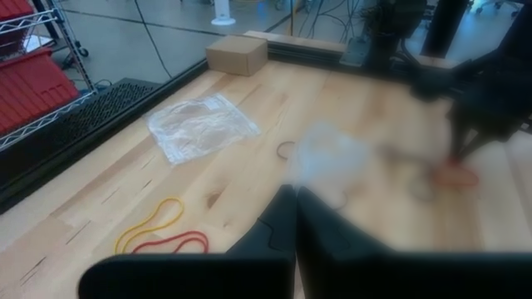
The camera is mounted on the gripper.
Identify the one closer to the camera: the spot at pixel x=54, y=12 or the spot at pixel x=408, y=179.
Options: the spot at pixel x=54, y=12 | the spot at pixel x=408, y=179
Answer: the spot at pixel x=408, y=179
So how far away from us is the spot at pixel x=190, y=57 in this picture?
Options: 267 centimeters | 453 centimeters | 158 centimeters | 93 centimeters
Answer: 267 centimeters
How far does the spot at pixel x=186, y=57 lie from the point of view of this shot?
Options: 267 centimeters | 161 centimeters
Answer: 267 centimeters
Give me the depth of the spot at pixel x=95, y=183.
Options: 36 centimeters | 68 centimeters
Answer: 36 centimeters
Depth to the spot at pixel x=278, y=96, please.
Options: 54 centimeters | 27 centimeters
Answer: 54 centimeters
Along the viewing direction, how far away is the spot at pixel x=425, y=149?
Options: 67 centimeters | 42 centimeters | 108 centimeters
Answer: 42 centimeters
